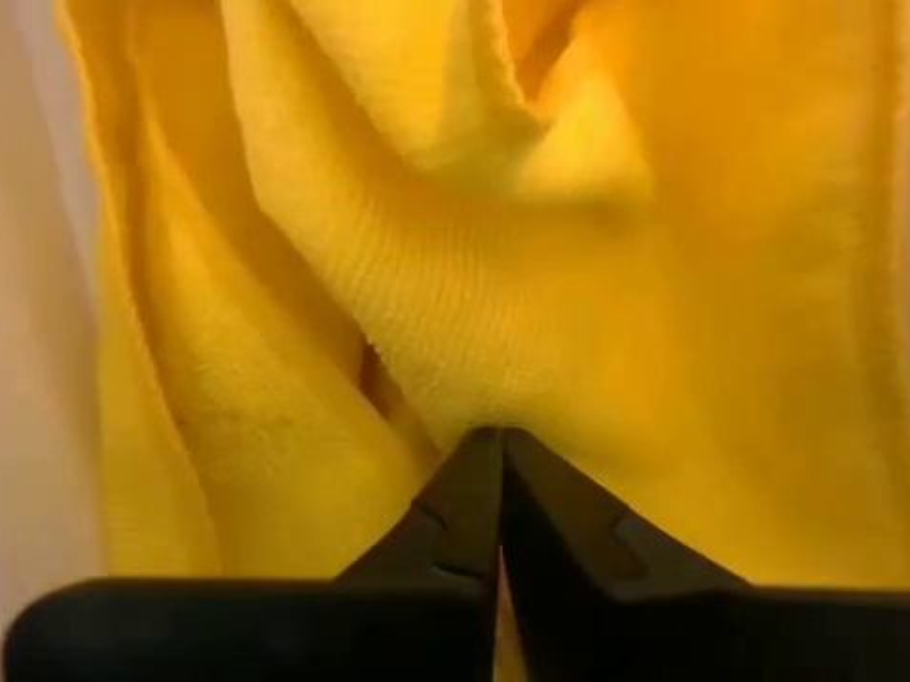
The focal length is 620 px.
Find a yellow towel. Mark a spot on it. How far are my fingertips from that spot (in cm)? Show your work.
Where the fingertips would meet: pixel (504, 450), depth ≈ 10.9 cm
Yellow towel: pixel (482, 211), depth ≈ 11.0 cm
Forward = object depth − fingertip depth = 11.0 − 10.9 = 0.1 cm
Right of the fingertips ≈ -0.4 cm
Down from the fingertips ≈ -4.2 cm
Total distance = √(forward² + right² + down²) = √(0.1² + (-0.4)² + (-4.2)²) = 4.2 cm
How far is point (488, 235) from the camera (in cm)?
10.9
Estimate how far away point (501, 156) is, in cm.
10.6
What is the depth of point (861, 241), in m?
0.113
